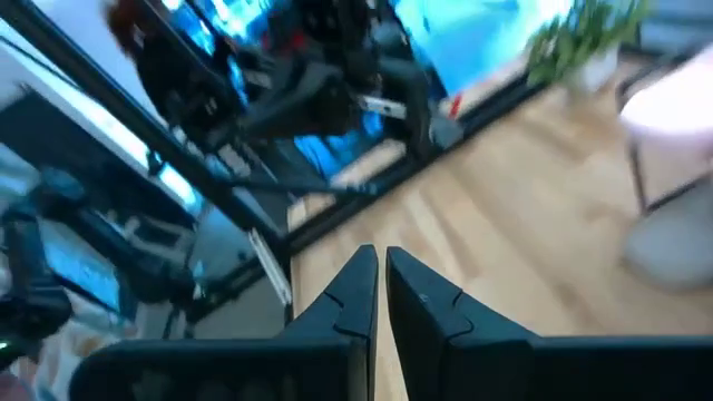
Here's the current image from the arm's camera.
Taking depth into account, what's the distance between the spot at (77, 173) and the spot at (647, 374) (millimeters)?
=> 3179
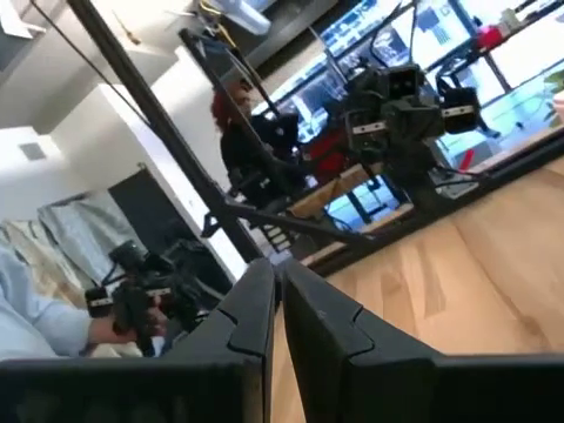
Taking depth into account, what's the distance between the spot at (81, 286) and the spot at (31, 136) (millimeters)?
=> 2034
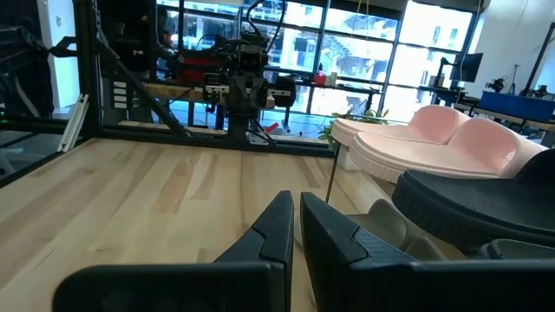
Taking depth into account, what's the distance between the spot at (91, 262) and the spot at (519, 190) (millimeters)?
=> 419
